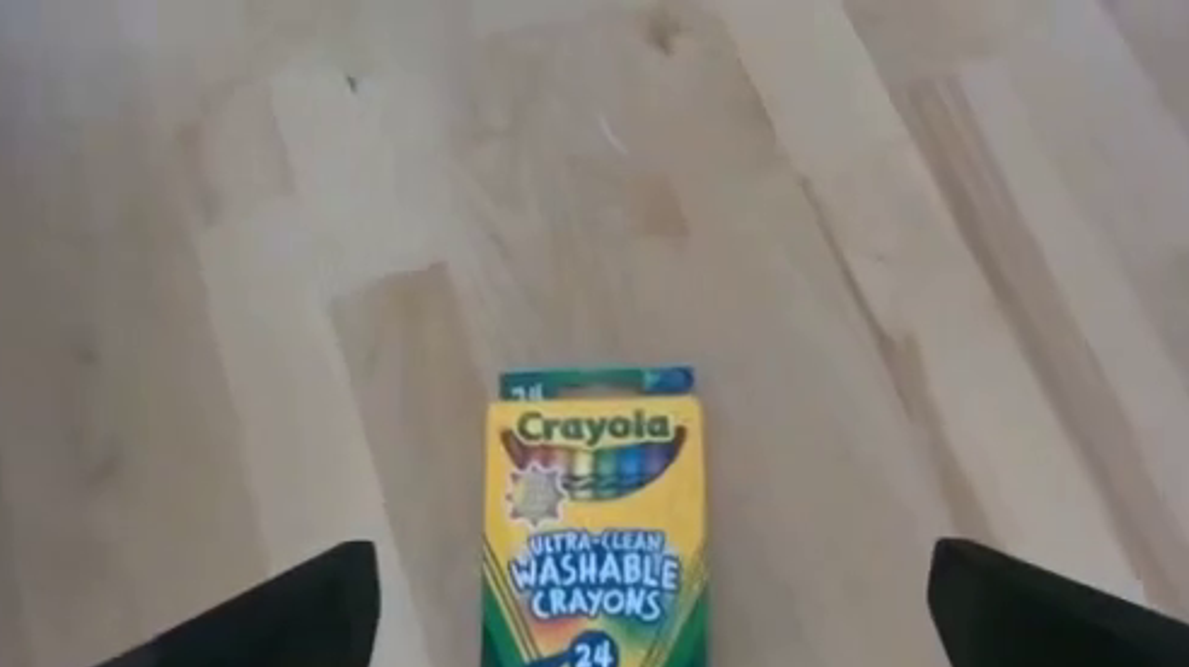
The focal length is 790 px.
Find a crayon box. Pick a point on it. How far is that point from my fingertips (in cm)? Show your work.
Where the fingertips would meet: at (661, 579), depth: about 11.0 cm
Crayon box: at (595, 532), depth: about 24.9 cm
Ahead = object depth - fingertip depth = 24.9 - 11.0 = 13.9 cm
Right of the fingertips: about -0.8 cm
Down from the fingertips: about 1.0 cm
Distance = sqrt(ahead^2 + right^2 + down^2) = sqrt(13.9^2 + (-0.8)^2 + 1.0^2) = 14.0 cm
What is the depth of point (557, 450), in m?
0.257
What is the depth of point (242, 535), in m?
0.286
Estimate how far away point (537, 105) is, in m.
0.317
